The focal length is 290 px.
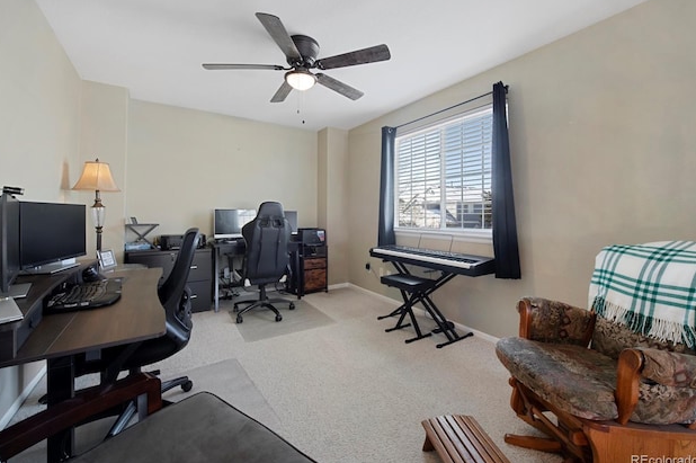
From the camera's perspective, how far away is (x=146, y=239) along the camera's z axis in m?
3.50

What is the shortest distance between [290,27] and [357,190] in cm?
261

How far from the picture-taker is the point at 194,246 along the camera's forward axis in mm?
1668

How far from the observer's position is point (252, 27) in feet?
6.91

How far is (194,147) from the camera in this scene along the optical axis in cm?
380

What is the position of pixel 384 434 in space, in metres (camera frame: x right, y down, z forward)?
(0.20, 1.10, 1.58)

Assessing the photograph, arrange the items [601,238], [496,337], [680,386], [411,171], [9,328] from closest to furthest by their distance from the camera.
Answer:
[9,328] → [680,386] → [601,238] → [496,337] → [411,171]

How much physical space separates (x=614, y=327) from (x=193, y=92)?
4160 millimetres

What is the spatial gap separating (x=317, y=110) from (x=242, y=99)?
3.04ft

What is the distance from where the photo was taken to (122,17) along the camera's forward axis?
200 cm

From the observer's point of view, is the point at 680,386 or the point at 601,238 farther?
the point at 601,238

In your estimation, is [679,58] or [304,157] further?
[304,157]

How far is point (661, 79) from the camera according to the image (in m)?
1.82

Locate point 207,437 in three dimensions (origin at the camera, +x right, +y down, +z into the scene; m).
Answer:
(-0.45, 0.66, 0.93)

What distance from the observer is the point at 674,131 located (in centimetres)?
178

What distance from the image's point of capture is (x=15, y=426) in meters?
0.87

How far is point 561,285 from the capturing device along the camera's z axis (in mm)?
2282

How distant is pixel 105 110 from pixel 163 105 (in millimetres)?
684

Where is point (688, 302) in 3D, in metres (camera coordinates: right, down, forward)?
(1.55, 0.32, 1.34)

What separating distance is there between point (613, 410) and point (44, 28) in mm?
3872

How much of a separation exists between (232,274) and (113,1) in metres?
3.01

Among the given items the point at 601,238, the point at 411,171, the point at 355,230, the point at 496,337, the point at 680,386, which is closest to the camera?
the point at 680,386
